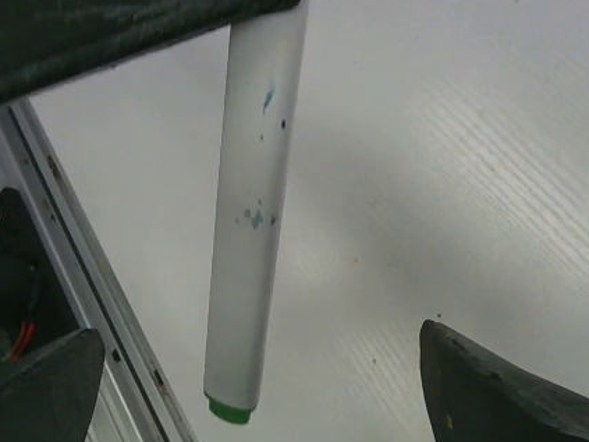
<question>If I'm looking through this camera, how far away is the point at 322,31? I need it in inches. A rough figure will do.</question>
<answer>~14 in</answer>
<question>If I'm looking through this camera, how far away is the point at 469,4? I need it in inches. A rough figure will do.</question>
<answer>~12 in</answer>
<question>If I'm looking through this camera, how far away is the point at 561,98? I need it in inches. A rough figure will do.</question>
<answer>~11 in</answer>
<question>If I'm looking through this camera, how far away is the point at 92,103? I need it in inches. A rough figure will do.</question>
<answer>~18 in</answer>
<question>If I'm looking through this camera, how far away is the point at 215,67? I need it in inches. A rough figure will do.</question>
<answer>~16 in</answer>
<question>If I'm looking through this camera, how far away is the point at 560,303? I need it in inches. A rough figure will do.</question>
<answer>~10 in</answer>
